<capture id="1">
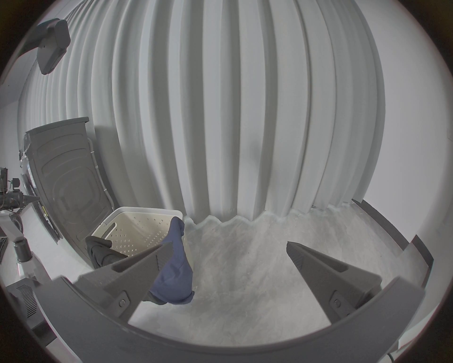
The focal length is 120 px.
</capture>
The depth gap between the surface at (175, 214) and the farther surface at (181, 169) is 0.240 metres.
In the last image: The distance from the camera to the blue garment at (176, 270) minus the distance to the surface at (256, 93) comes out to -0.266 metres.
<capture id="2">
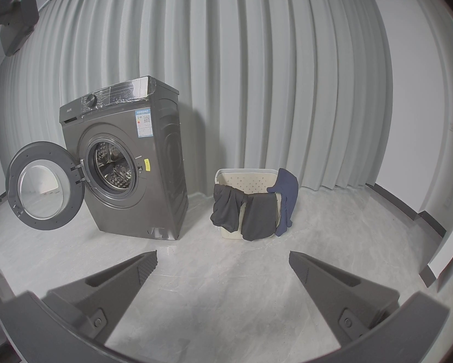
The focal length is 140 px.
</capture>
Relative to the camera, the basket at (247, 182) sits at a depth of 0.911 metres.
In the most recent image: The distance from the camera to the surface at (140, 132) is 0.502 metres.
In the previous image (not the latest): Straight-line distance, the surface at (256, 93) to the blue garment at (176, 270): 0.794 metres.
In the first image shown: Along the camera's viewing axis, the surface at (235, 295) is 0.444 metres out.
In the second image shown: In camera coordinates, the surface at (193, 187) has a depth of 1.249 metres.
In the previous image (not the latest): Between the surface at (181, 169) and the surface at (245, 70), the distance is 0.668 metres.
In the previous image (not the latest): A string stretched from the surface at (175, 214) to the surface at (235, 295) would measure 0.469 metres.
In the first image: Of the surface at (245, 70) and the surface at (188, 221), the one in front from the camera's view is the surface at (245, 70).
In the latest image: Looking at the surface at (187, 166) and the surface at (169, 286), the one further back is the surface at (187, 166).
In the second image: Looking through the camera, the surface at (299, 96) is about 0.975 metres away.
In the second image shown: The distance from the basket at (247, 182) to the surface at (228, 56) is 0.910 metres.
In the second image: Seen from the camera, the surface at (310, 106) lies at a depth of 0.962 metres.
